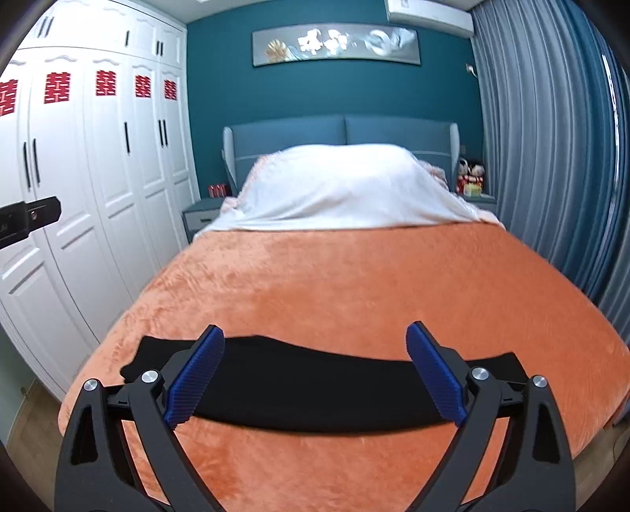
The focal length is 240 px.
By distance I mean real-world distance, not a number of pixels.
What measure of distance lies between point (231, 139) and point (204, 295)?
1536 mm

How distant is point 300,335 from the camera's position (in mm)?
586

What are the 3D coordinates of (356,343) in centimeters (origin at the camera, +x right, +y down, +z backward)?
(10.5, 20.8, -54.9)

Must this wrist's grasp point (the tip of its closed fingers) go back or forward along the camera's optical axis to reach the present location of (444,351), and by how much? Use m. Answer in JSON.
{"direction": "back", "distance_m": 0.041}

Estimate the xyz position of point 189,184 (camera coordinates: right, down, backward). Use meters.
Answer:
(-1.177, -0.679, -2.023)

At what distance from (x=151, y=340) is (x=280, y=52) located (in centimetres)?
223.3

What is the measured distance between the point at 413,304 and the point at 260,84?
207.7cm

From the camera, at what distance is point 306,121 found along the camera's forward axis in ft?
5.684

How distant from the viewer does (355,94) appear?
169.3cm

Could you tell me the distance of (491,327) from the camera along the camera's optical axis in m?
0.509

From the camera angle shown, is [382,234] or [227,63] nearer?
[382,234]

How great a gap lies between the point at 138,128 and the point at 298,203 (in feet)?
4.401

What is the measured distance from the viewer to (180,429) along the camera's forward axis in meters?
0.332

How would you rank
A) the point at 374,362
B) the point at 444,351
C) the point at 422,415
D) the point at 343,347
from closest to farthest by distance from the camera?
the point at 444,351 < the point at 422,415 < the point at 374,362 < the point at 343,347

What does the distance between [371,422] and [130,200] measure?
175.2cm

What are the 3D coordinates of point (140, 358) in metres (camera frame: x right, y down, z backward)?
(-0.438, 0.259, -0.461)

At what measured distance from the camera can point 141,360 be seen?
45.4cm

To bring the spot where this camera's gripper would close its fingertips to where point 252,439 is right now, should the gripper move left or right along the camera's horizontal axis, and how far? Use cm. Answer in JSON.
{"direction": "left", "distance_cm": 11.1}

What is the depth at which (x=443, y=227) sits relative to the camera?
114.4 cm

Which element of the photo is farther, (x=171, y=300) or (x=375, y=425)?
(x=171, y=300)

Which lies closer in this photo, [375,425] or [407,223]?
[375,425]

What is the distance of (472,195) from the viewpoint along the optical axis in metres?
1.734

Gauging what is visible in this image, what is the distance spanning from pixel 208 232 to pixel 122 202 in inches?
26.81

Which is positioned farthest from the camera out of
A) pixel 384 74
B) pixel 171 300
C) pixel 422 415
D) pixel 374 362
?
pixel 384 74

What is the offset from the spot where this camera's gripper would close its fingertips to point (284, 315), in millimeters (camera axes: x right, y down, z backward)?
(-82, 128, -530)

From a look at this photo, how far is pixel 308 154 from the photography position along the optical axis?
1356 mm

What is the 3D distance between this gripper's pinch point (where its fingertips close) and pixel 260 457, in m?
0.363
